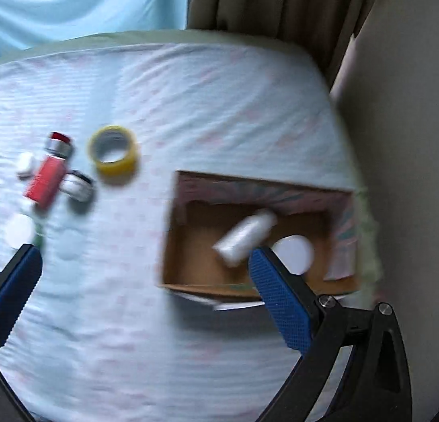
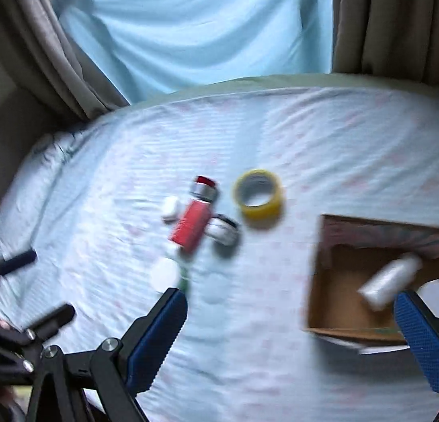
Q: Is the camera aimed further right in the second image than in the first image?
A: no
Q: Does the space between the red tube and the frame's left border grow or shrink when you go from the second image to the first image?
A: shrink
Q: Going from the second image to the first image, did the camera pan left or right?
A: right
